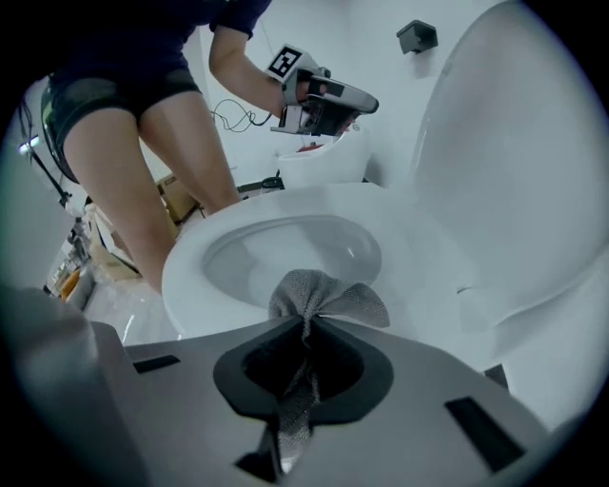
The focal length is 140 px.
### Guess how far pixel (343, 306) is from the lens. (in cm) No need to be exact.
11

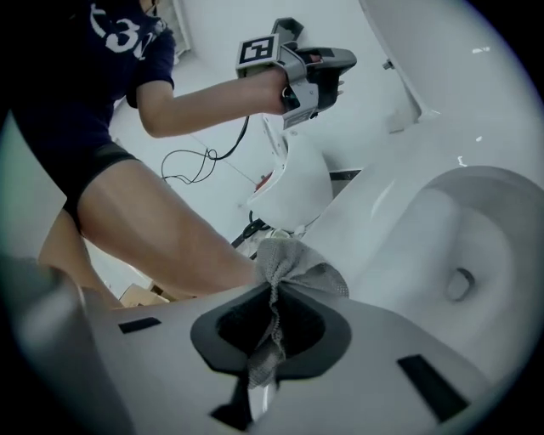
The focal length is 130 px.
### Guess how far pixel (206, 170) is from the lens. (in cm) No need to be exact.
140

